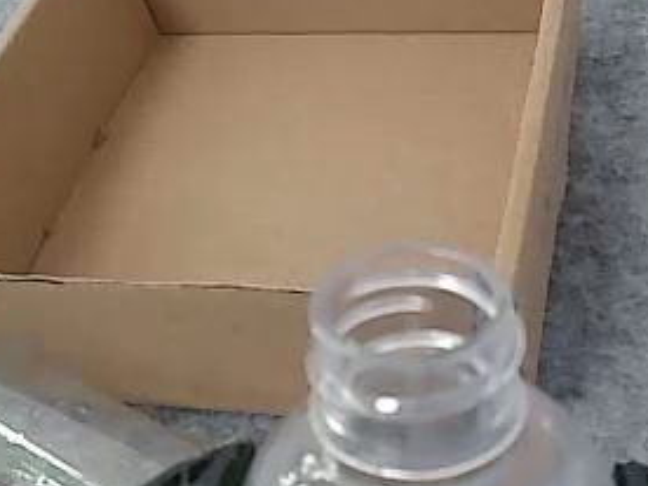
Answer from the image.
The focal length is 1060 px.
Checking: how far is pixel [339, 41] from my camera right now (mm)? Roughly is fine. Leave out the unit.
405
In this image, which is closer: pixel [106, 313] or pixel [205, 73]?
pixel [106, 313]
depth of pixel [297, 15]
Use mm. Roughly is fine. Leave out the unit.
407
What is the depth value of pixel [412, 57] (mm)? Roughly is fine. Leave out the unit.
390
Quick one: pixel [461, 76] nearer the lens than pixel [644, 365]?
No.
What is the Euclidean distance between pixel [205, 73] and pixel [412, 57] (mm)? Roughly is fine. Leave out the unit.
81
